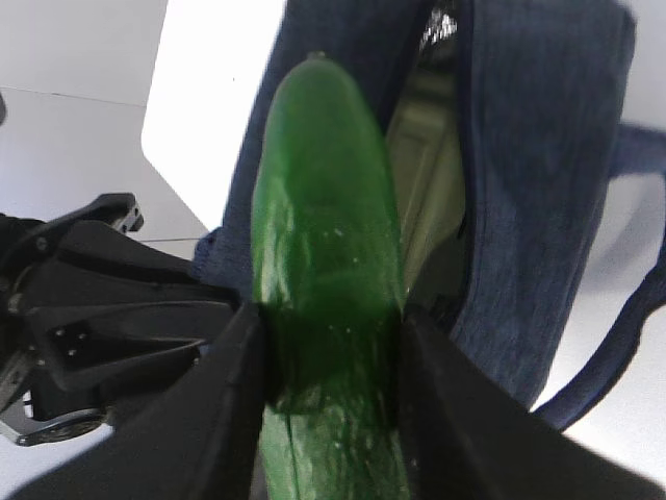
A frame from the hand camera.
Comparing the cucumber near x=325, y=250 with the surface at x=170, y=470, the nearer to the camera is the surface at x=170, y=470.
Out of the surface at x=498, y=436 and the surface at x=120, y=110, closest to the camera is the surface at x=498, y=436.
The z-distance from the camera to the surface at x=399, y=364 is 10.6 cm.
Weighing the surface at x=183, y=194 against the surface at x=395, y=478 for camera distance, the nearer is the surface at x=395, y=478.
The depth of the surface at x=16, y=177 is 109.4 cm.
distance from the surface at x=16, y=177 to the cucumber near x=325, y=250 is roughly 120.5 cm
